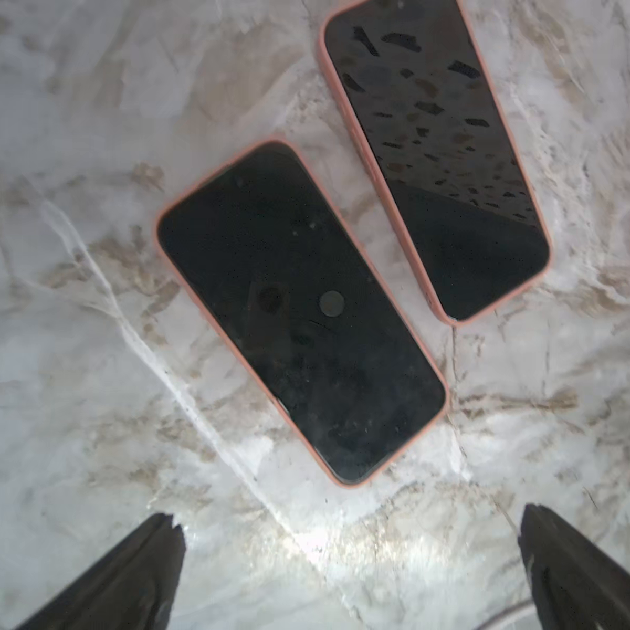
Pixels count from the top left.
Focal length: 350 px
Input: For alignment with the pink case @ [359, 138], how should the TCP move sideways and vertically in the tool frame?
1. 0 centimeters to the right; 9 centimeters up
2. 0 centimeters to the right; 9 centimeters down
Output: 1.
Input: What's the remaining forward stroke to the pink case @ [359, 138]?
1. 6 centimeters
2. 12 centimeters
3. 26 centimeters
4. 3 centimeters
Output: 2.
